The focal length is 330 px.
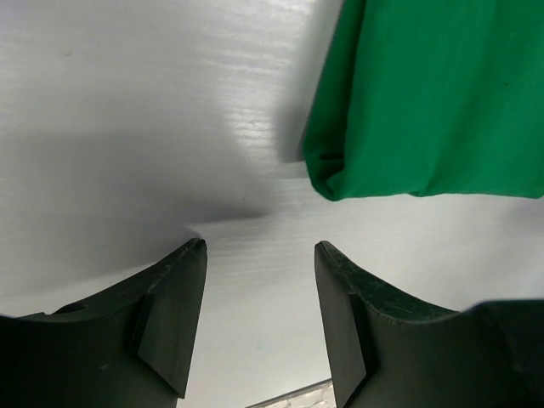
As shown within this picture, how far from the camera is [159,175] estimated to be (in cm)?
12.6

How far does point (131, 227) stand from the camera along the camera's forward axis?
133 mm

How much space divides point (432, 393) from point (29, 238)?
0.132 m

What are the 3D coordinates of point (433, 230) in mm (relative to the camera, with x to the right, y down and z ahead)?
(114, 16, 236)

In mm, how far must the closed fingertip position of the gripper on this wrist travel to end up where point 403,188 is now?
74

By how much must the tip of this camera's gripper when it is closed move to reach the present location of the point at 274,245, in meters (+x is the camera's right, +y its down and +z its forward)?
(0.006, 0.003, 0.025)

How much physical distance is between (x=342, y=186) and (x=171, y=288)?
0.251ft

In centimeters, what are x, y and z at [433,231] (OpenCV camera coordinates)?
(11.4, 1.6, 23.7)

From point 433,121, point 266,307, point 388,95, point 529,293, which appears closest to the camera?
point 388,95

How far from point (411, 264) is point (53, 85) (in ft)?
0.786

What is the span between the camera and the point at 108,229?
129mm

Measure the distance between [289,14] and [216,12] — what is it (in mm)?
26

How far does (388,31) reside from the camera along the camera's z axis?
11.7cm

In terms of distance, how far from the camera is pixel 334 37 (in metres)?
0.126

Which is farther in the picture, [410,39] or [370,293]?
[410,39]

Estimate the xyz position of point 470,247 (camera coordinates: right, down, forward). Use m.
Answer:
(0.164, 0.033, 0.276)

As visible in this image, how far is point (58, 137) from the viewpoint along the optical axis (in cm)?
10.5

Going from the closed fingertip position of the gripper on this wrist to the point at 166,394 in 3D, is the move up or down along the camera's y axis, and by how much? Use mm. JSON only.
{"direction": "down", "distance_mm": 37}

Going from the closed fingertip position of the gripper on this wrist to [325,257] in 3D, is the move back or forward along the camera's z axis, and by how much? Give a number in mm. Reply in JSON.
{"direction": "back", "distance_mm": 27}

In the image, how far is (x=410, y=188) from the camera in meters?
0.165

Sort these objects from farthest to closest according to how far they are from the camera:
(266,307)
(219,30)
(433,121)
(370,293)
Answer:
(266,307) → (433,121) → (219,30) → (370,293)

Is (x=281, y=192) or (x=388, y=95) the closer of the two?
(x=388, y=95)

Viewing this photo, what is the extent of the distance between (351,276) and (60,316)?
7.3 cm

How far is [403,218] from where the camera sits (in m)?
0.211

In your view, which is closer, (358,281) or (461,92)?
(358,281)

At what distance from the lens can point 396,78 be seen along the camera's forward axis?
0.127 m

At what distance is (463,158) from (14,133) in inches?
7.50
